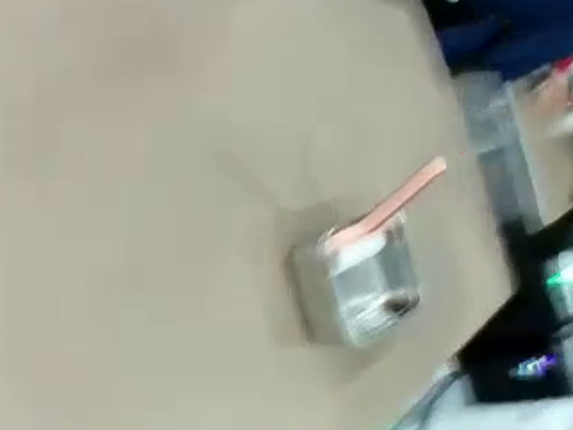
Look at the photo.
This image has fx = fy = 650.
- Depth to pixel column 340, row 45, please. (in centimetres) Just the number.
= 89.3
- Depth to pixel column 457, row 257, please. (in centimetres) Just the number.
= 102.4
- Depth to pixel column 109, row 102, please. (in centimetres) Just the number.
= 53.4
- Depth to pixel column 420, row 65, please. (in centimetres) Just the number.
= 111.5
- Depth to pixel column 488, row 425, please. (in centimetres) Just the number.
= 105.1
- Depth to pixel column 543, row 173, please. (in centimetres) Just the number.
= 214.5
